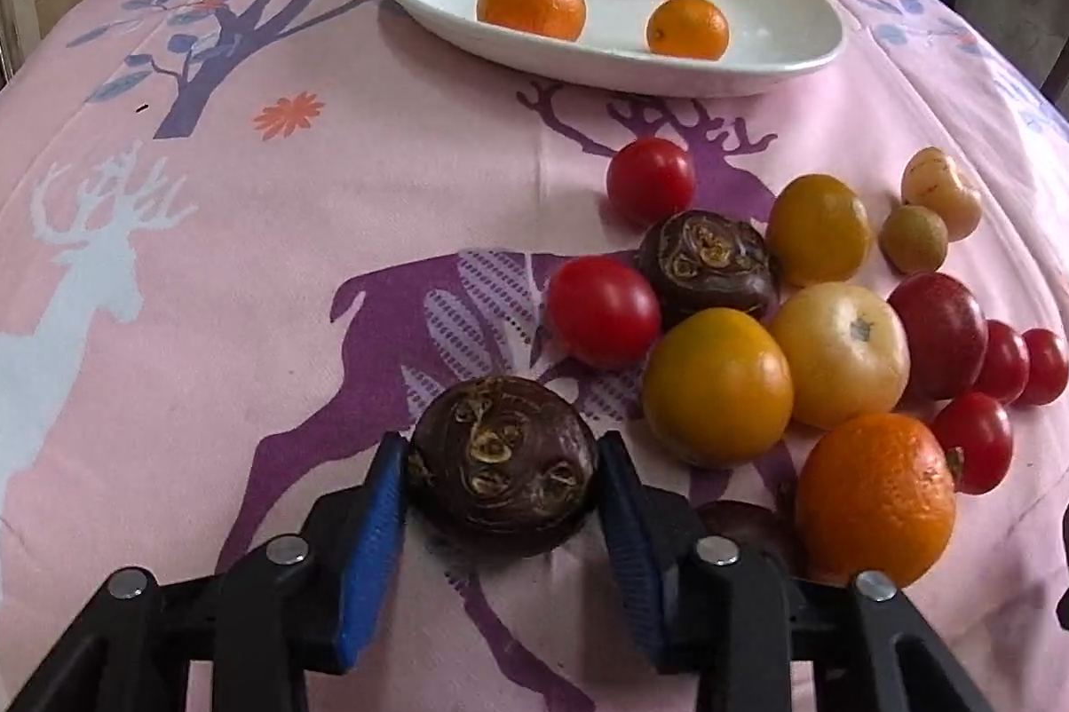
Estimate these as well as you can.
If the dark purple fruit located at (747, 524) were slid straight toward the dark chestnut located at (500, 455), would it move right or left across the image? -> Left
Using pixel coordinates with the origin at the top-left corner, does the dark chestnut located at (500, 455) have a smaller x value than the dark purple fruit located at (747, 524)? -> Yes
